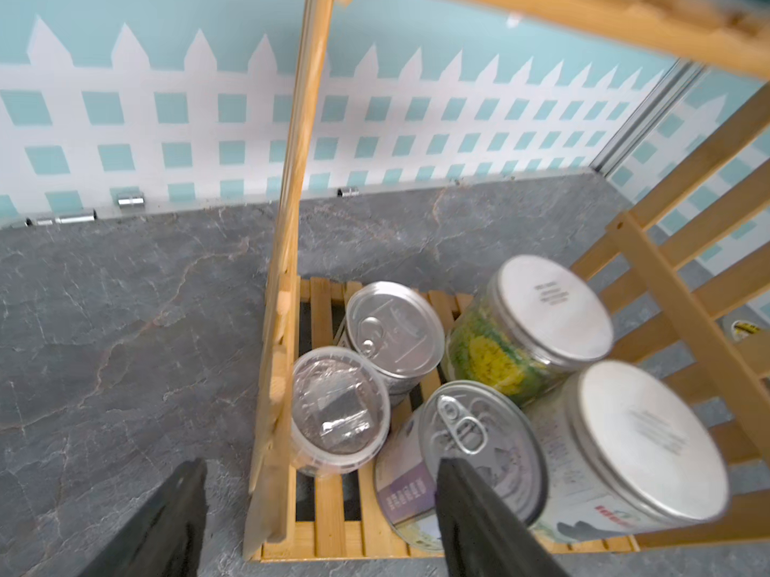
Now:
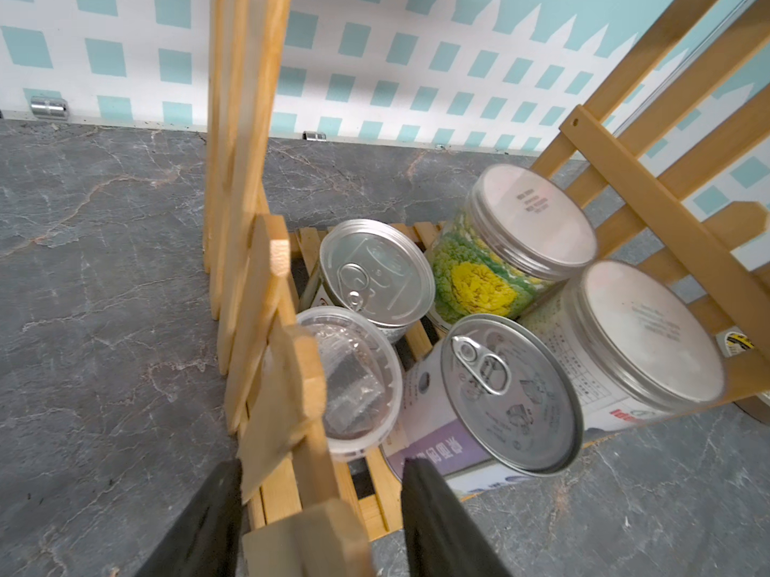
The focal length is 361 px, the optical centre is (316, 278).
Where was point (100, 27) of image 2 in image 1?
[174, 133]
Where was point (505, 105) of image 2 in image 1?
[508, 137]
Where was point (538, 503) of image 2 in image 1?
hidden
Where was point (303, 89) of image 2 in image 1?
[336, 153]
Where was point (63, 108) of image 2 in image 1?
[142, 199]
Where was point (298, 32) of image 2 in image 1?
[332, 111]
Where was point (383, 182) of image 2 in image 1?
[414, 224]
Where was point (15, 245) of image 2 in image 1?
[140, 328]
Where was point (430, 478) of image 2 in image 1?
on the gripper
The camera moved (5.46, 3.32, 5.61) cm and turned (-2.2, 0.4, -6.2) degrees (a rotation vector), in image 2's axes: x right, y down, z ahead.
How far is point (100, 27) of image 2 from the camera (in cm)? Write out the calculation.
In image 1: (174, 133)
Lens distortion: small, but non-square pixels can throw off triangulation
Depth by eye ~ 31.4 cm
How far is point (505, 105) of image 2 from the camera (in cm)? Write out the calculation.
In image 1: (508, 137)
Lens distortion: small, but non-square pixels can throw off triangulation
Depth by eye ~ 51.5 cm
